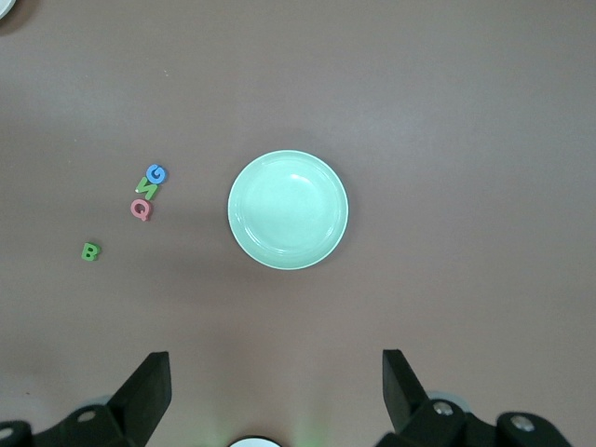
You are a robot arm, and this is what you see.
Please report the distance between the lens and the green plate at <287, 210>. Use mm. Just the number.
616
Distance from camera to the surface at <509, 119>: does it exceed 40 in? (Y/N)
N
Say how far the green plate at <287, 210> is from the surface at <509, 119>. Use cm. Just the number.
39.2
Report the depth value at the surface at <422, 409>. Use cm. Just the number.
10.5
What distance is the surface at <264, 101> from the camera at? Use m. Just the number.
0.591
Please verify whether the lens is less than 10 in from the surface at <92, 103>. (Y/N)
N
